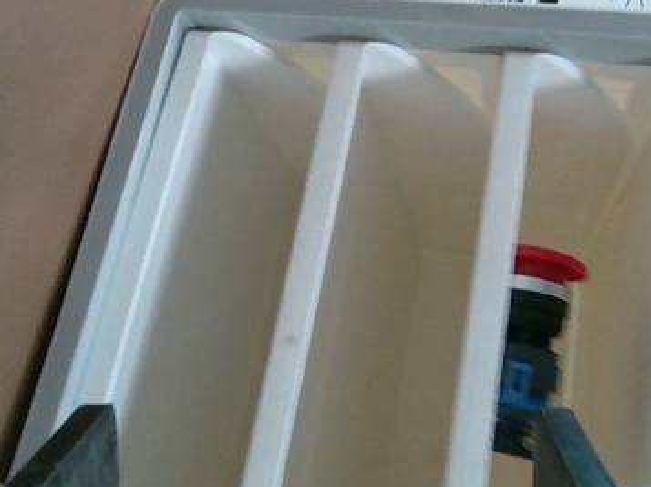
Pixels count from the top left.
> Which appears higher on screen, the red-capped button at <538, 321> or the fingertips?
The red-capped button at <538, 321>.
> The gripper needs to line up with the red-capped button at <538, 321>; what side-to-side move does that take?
Right by 2.9 in.
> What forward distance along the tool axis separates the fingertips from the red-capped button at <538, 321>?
Roughly 3.8 in.
